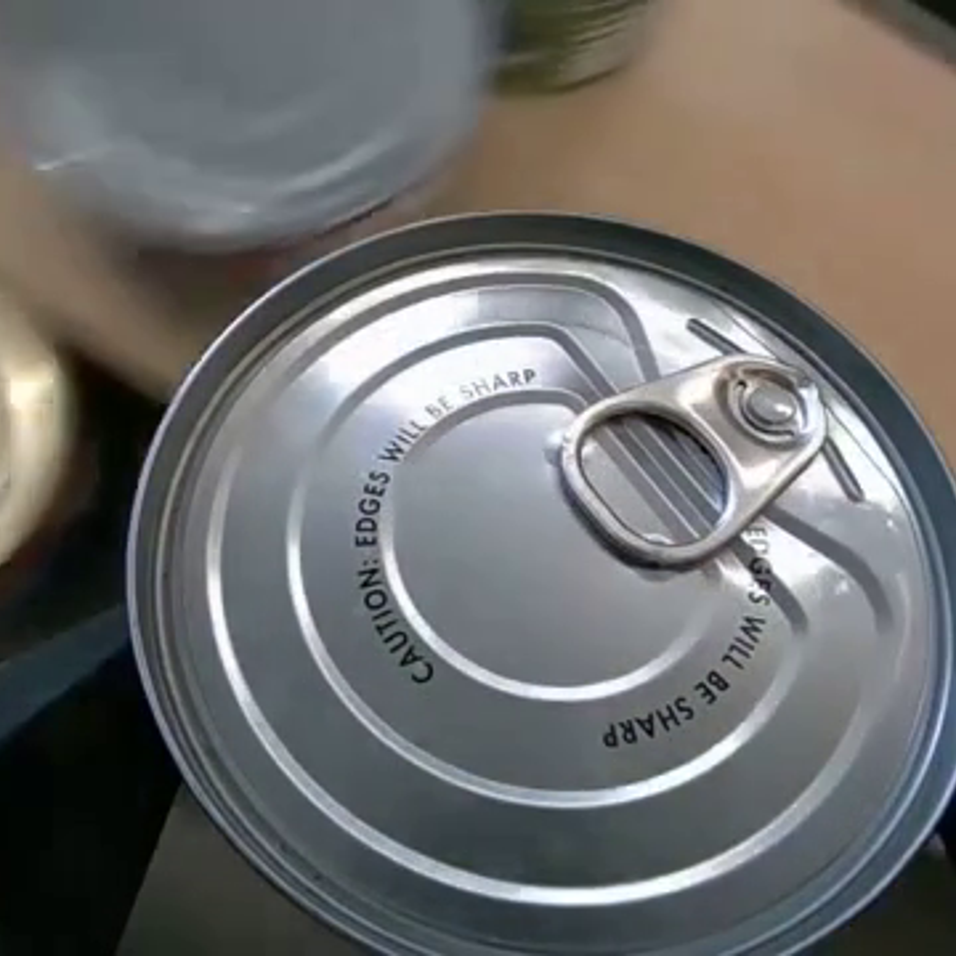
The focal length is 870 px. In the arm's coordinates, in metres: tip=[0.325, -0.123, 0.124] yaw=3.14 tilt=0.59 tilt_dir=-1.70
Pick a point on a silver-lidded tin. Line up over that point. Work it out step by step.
Silver-lidded tin: pixel (564, 646)
Going straight down, the gripper lands at: (560, 626)
Offset right in the image ≈ -0.004 m
Offset up in the image ≈ -0.003 m
Image right, in the arm's axes = (cos(yaw), sin(yaw)) = (cos(3.14), sin(3.14)) = (-1.000, 0.002)
Image up, in the arm's axes = (-sin(yaw), cos(yaw)) = (-0.002, -1.000)
Move = offset right · image right + offset up · image up = -0.004 · (-1.000, 0.002) + (-0.003) · (-0.002, -1.000) = (0.004, 0.003) m
New position = tip + move = (0.325, -0.123) + (0.004, 0.003) = (0.329, -0.120) m
Distance to move = √(0.004² + 0.003²) = 0.005 m
Lined up before moving (within 0.02 m)? 0.005 < 0.02, so yes
